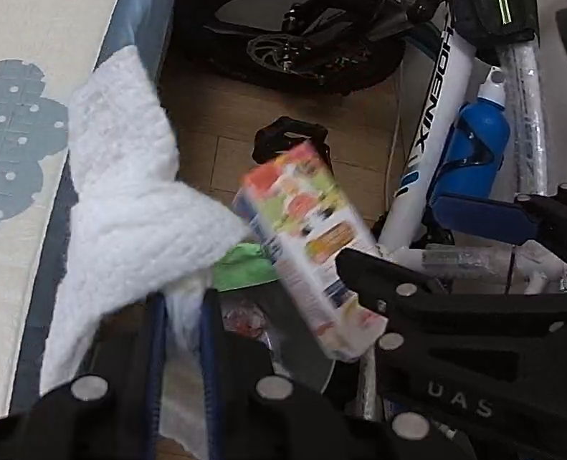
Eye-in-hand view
- What is the distance between the camera and the point at column 463, row 303 (centimeters)? Number only.
= 12.6
- Given the point at column 44, row 255 and the point at column 556, row 205, return the one closer to the camera.
= point at column 556, row 205
- Along the viewing direction, how far away is the point at column 38, row 141 (centimeters)? Number only.
= 25.9
- please estimate depth for the point at column 27, row 130
(Unit: centimeters) Number only.
= 26.0
- How far is the point at column 390, row 457 to the point at column 463, row 303 (centimeters)? Number only.
= 7.0
- Camera-to-point at column 483, row 97 range (centimeters)? Number only.
= 47.4
- What distance separates the point at column 390, row 457 from the camera (centimeters)? Number only.
= 6.8
